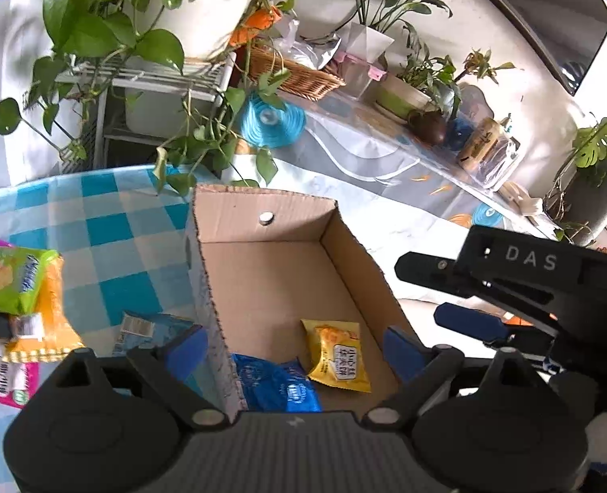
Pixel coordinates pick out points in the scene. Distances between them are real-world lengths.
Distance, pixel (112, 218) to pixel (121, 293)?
4.8 inches.

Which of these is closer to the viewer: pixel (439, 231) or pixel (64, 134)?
Pixel (64, 134).

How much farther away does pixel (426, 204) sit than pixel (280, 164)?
4.2 inches.

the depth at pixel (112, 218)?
12.7 inches.

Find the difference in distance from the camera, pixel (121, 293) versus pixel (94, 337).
1.7 inches.

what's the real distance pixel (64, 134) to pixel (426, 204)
29.8 inches.

